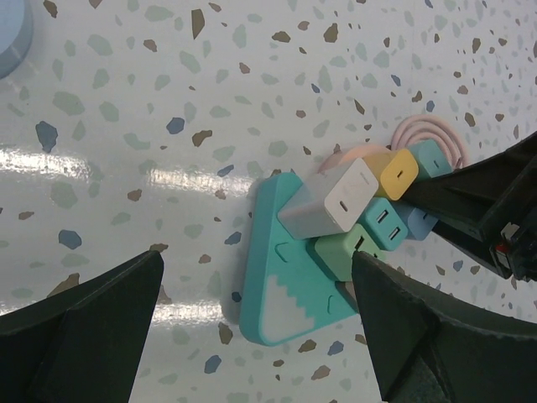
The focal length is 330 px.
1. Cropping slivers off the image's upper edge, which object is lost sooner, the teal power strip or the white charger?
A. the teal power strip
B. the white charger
B. the white charger
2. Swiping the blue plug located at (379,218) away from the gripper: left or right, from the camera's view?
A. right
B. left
A. right
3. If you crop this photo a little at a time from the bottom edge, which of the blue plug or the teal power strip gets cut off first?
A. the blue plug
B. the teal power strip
B. the teal power strip
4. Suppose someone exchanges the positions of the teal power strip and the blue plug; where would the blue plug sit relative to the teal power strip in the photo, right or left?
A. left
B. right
A. left
